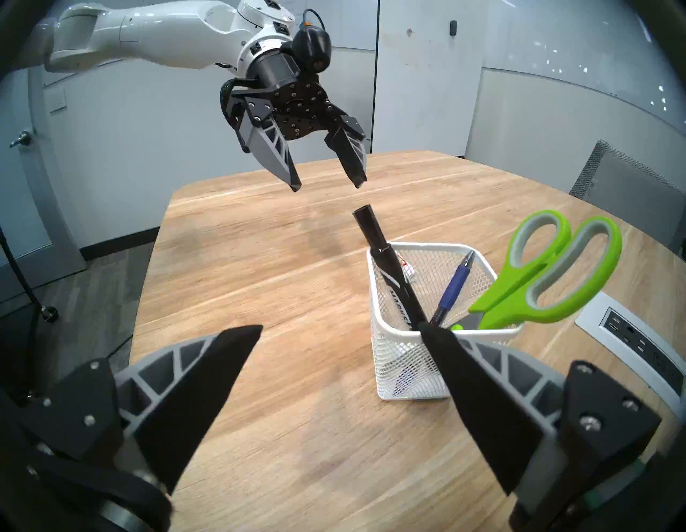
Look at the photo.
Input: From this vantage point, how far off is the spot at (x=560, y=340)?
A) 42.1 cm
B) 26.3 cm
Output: B) 26.3 cm
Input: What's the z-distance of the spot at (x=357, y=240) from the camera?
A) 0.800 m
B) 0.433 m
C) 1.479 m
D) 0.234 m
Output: B) 0.433 m
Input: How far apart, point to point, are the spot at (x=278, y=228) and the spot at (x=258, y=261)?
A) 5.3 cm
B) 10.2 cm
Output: B) 10.2 cm
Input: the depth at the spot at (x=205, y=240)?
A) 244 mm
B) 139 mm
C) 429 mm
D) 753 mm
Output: C) 429 mm
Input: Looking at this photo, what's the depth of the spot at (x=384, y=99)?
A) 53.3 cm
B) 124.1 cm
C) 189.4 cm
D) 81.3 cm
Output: C) 189.4 cm
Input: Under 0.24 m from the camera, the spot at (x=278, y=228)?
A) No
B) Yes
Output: A) No
